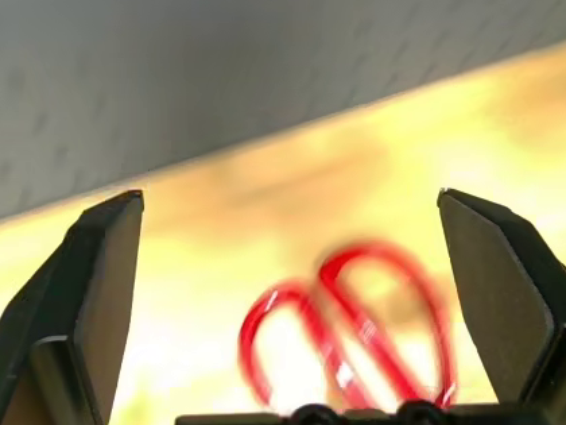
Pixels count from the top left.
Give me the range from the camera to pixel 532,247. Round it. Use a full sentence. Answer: The distance between the lens and pixel 532,247 is 4 in.
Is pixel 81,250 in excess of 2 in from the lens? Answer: Yes
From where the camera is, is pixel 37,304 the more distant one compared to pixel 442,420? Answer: Yes
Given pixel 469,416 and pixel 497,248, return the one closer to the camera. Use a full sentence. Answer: Of pixel 469,416 and pixel 497,248, the lower depth value goes to pixel 469,416.
